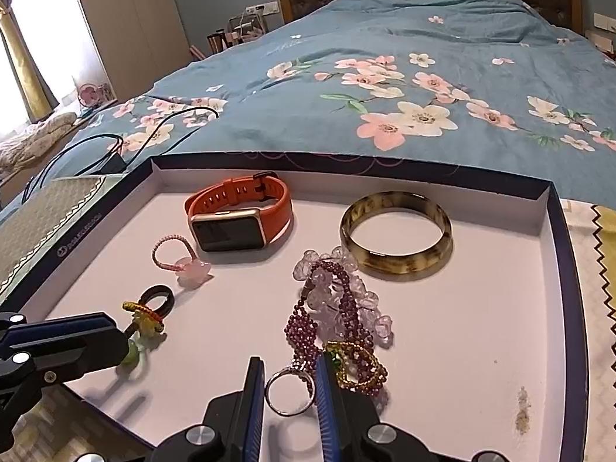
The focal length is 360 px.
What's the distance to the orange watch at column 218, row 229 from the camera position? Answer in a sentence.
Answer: The camera's distance to the orange watch at column 218, row 229 comes out to 0.202 m.
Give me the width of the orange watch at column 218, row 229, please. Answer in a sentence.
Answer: The orange watch at column 218, row 229 is approximately 0.061 m in width.
